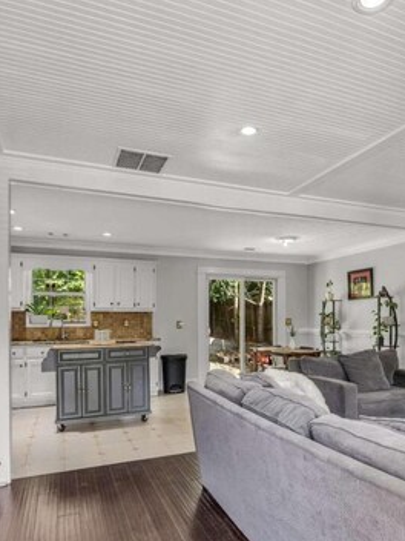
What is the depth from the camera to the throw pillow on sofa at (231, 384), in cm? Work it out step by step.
Edge pixels: (206, 373), (250, 391)
Real size across the line of sight ≈ 31.1 cm
Apparent size = sqrt((250 - 206)^2 + (391 - 373)^2) = 48 px
Focal length ≈ 420 px
Distance = focal length * real size / apparent size = 420 * 31.1 / 48 = 272.1 cm
